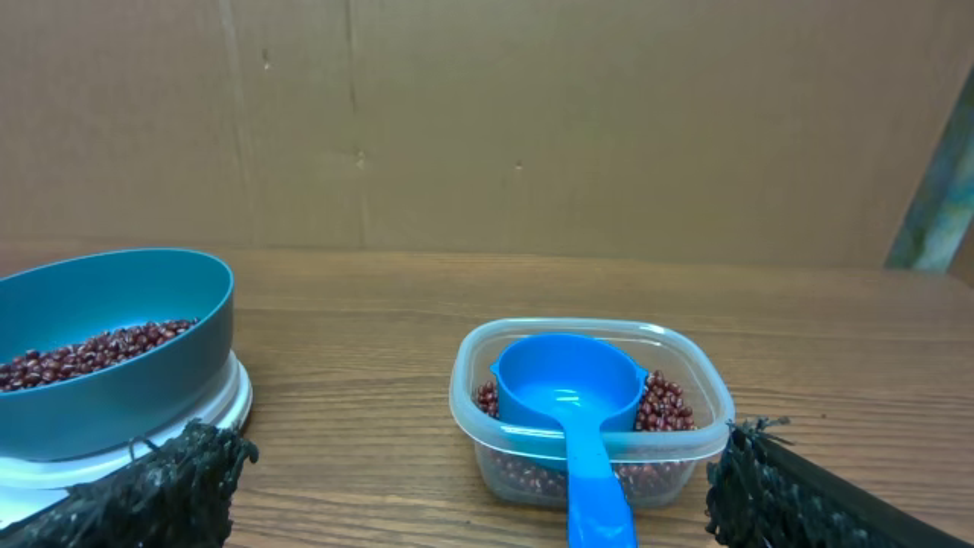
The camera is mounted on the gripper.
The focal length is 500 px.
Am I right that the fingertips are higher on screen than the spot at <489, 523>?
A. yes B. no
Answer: A.
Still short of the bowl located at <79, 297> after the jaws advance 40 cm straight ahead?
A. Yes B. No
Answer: B.
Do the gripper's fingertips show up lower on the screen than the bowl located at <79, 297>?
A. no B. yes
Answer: B.
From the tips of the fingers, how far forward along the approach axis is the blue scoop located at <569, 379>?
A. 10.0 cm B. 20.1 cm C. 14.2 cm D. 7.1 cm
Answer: B.
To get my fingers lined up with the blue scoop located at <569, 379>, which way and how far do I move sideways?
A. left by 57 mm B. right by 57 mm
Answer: B.
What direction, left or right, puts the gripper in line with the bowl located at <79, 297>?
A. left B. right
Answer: A.
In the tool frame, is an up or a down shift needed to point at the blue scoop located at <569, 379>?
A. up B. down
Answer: B.
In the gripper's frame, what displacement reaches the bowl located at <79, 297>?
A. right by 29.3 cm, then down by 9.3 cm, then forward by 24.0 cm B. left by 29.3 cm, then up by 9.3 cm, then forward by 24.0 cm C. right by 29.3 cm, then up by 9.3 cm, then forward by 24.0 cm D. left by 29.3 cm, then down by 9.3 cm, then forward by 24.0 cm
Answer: D.
